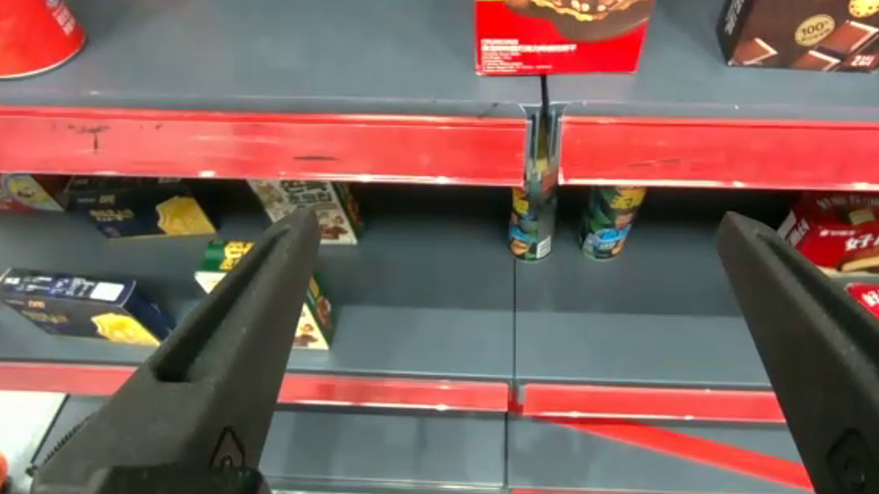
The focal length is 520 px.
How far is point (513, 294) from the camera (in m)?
0.720
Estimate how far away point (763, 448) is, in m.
0.992
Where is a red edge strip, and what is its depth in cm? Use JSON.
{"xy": [69, 378], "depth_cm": 67.6}
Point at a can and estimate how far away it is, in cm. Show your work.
Location: (611, 205)
Edge pixels: (584, 214), (630, 226)
Size in pixels = √((630 − 584)² + (226 − 214)²) = 48 px
Physical size ≈ 6.3 cm
Depth = focal length × physical size ÷ size in pixels = 520 × 6.3 ÷ 48 = 68.2 cm
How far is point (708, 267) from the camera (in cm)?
75.2
